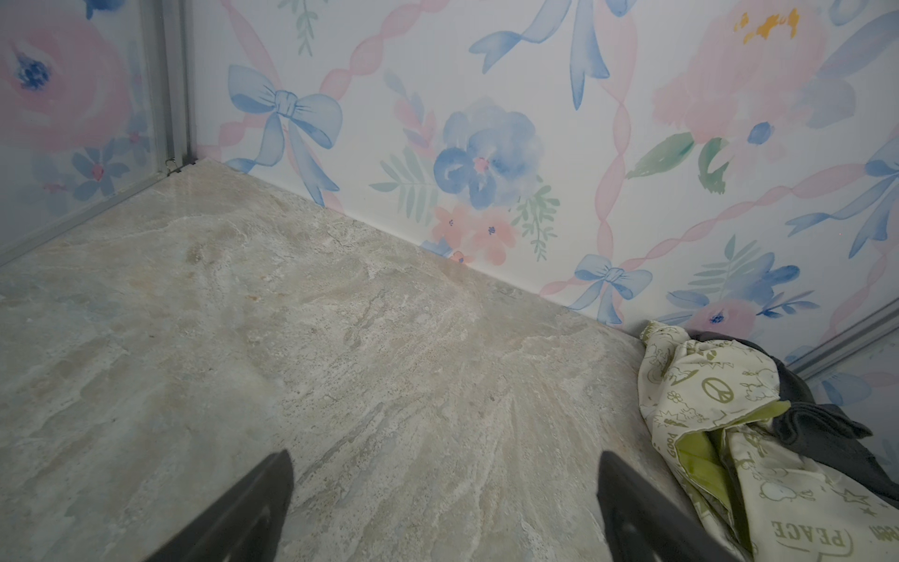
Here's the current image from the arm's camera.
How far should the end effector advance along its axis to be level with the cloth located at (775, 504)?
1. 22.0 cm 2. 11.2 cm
2
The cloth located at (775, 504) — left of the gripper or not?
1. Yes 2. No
2
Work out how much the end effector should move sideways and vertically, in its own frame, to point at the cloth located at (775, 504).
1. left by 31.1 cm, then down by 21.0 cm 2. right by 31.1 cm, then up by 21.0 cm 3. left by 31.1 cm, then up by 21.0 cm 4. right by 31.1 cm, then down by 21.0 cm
4
